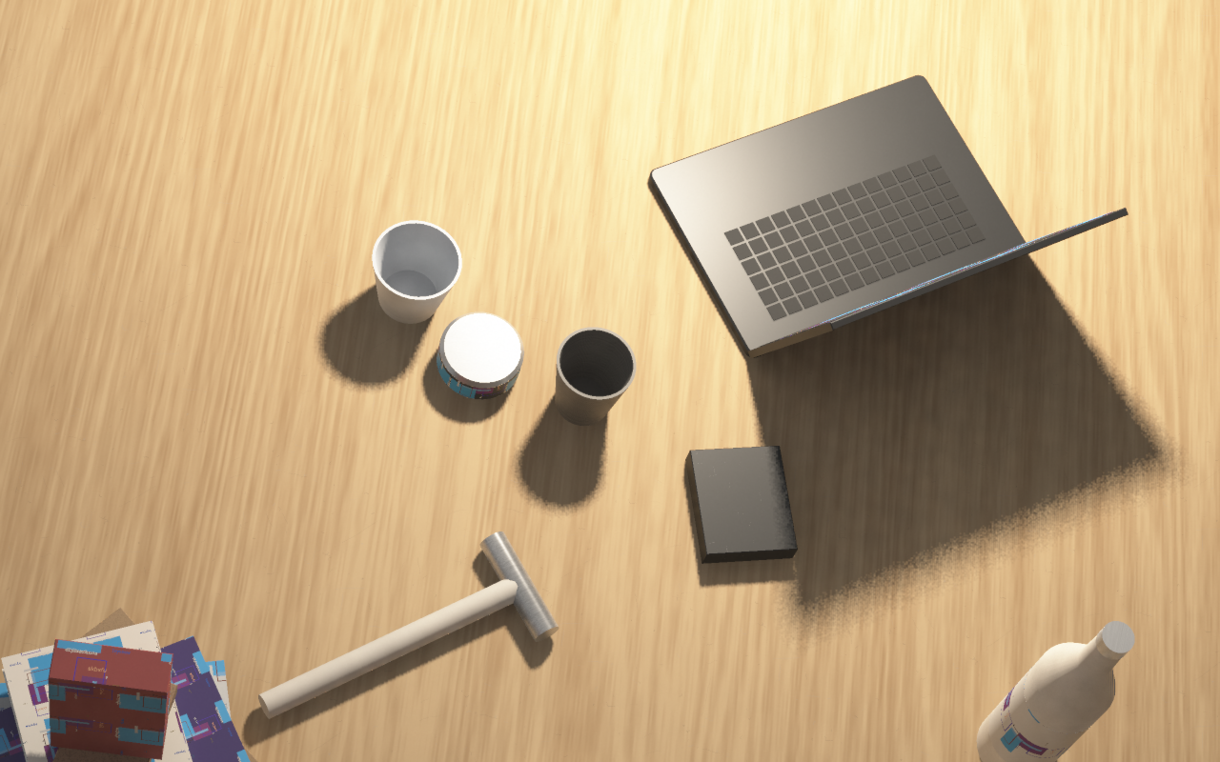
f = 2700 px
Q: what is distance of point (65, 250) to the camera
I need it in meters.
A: 2.69 metres.
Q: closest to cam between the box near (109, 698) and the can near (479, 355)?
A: The box.
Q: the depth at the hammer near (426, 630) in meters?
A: 2.55 metres.
